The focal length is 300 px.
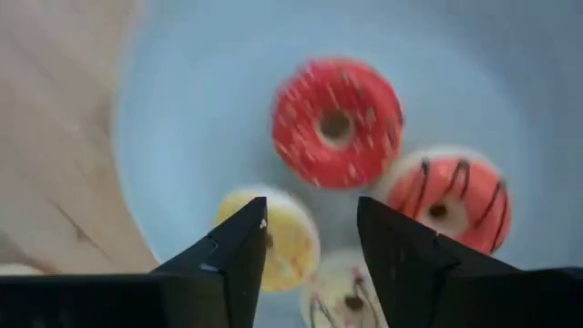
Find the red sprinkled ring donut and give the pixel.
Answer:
(336,123)

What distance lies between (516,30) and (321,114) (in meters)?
0.075

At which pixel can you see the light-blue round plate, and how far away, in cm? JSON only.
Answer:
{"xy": [182, 128], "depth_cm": 14.0}

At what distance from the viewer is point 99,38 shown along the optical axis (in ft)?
0.467

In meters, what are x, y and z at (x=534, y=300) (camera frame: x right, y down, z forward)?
(0.033, 0.018, 0.039)

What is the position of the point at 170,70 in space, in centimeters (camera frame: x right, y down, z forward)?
(-5.3, -4.2, 13.3)

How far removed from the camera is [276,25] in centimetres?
12.3

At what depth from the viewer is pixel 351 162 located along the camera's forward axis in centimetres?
11.0

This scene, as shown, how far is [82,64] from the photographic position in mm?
147

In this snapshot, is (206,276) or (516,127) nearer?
(206,276)

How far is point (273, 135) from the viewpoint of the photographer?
11.2 centimetres

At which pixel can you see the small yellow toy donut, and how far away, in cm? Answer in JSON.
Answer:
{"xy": [284, 239], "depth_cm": 11.7}

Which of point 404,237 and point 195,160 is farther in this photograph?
point 195,160

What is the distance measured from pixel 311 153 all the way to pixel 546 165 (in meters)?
0.091

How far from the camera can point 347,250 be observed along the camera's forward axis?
142 millimetres

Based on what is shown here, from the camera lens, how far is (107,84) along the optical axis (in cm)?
14.7

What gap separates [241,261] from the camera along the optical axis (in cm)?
7.0

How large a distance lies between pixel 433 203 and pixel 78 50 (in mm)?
176

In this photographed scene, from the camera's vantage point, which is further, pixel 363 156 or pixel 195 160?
pixel 195 160

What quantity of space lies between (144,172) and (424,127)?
0.132 meters
